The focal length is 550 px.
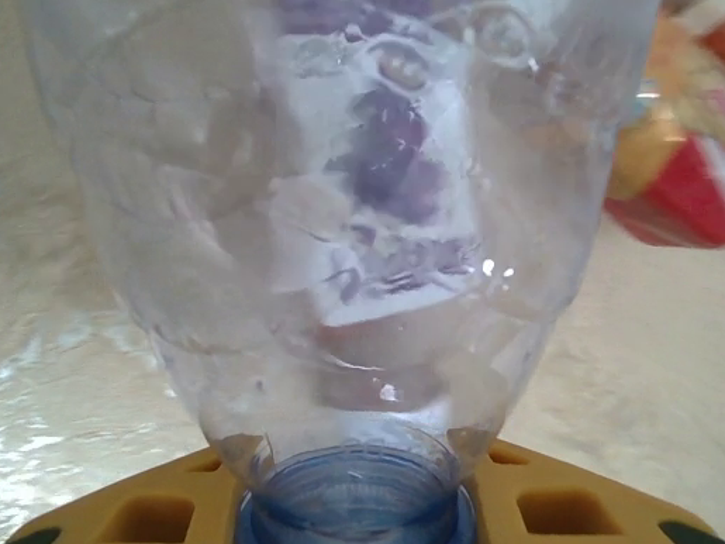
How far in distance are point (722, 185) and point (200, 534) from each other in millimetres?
198

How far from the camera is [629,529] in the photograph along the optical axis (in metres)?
0.065

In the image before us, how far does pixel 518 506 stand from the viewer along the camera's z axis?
2.74 inches

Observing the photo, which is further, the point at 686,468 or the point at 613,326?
the point at 686,468

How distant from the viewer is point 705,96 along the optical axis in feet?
0.573

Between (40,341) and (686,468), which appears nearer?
(40,341)

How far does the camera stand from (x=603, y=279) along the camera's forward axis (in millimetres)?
247

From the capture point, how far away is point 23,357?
0.149 metres

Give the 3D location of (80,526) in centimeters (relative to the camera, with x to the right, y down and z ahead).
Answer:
(-3.4, 3.0, 6.5)

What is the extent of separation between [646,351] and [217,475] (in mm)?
246

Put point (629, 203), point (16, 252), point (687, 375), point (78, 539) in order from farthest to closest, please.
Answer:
1. point (687, 375)
2. point (629, 203)
3. point (16, 252)
4. point (78, 539)

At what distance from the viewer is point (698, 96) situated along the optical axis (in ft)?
0.568

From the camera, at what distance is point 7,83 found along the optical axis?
0.140m

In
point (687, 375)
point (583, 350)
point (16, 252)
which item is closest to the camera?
point (16, 252)

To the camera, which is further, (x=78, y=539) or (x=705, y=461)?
(x=705, y=461)

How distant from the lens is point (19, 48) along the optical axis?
0.459 feet

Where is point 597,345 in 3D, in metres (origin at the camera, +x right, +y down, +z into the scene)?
(0.106, 0.033, 0.250)

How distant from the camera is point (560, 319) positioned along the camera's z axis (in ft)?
0.780

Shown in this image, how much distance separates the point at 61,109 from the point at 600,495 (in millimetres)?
153

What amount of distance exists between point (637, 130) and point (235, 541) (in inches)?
6.57

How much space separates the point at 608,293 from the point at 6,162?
23.6cm

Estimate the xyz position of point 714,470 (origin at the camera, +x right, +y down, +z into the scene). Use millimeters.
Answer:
(191, 107, 301)

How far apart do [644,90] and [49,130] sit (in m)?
0.173
